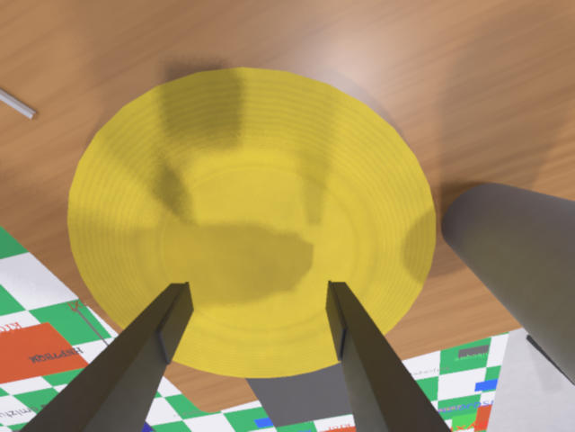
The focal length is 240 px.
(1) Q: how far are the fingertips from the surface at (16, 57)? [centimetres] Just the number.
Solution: 15.8
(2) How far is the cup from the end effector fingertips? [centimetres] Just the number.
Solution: 11.5
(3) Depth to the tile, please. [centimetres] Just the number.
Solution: 22.5
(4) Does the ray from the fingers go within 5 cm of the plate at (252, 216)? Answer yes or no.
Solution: yes
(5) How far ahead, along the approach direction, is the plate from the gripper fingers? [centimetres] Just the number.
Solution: 3.9
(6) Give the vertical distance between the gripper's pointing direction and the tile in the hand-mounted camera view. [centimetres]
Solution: down 16.3
